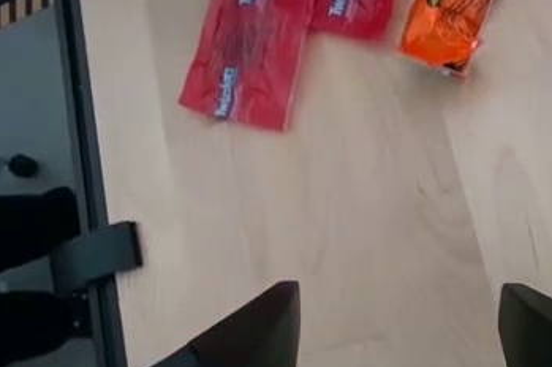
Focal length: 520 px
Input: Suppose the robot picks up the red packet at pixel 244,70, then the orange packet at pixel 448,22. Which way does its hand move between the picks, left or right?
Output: right
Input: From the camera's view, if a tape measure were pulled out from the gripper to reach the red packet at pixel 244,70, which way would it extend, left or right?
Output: left
